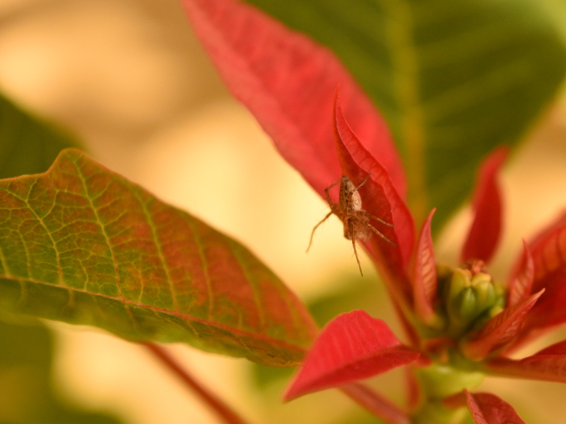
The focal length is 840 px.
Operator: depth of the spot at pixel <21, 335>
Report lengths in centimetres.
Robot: ~16.9cm
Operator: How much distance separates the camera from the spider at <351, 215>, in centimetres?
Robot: ~10.8cm
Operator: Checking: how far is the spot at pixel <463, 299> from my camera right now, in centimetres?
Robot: ~10.9cm
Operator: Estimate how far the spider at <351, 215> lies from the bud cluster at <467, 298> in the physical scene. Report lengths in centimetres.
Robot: ~1.9cm
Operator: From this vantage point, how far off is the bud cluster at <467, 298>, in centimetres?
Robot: ~10.9cm
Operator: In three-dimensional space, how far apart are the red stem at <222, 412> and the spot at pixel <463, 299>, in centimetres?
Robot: ~4.9cm
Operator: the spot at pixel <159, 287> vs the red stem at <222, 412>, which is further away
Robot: the red stem at <222, 412>
